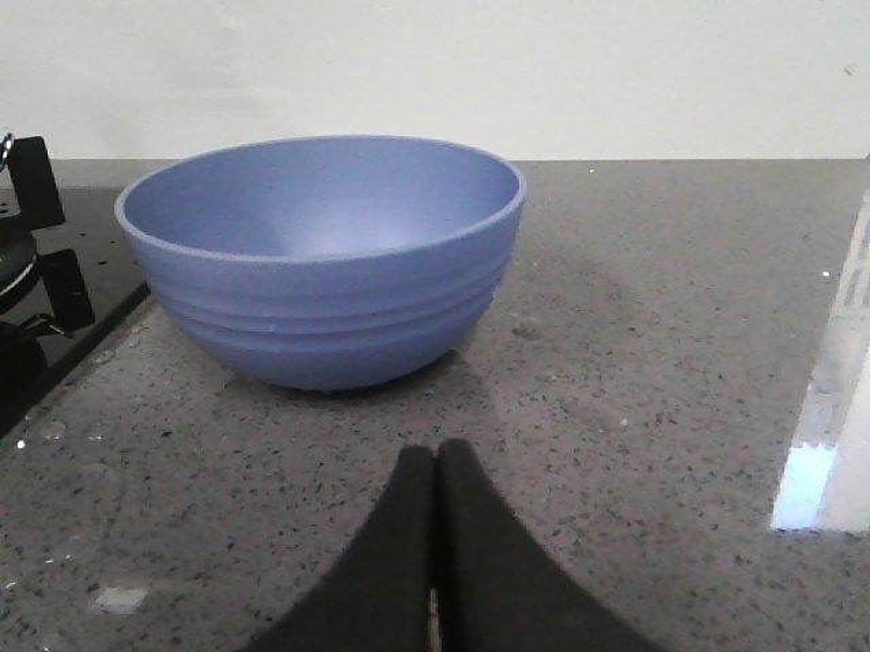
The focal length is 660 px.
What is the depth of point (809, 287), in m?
0.337
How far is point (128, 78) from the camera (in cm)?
54.1
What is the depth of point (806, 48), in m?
0.505
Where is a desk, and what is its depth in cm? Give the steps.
Pixel: (653, 394)
Endpoints: (55, 406), (798, 406)
Span in the image = 798 - 55 = 743 px
True span ~ 27.8 cm
Depth = focal length * true span / span in the image = 660 * 27.8 / 743 = 24.7 cm
